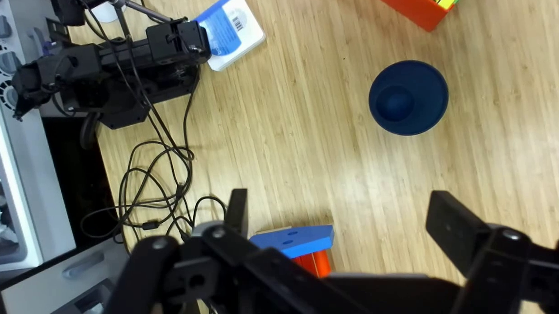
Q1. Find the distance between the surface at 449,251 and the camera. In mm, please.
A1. Maybe 141 mm.

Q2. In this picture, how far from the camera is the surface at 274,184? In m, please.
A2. 0.552 m, roughly.

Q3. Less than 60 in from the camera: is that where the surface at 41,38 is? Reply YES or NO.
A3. YES

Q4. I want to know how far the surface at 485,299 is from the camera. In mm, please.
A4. 77 mm, roughly.

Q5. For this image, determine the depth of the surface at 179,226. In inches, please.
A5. It's 23.6 in away.

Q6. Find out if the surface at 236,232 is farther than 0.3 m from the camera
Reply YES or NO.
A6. NO

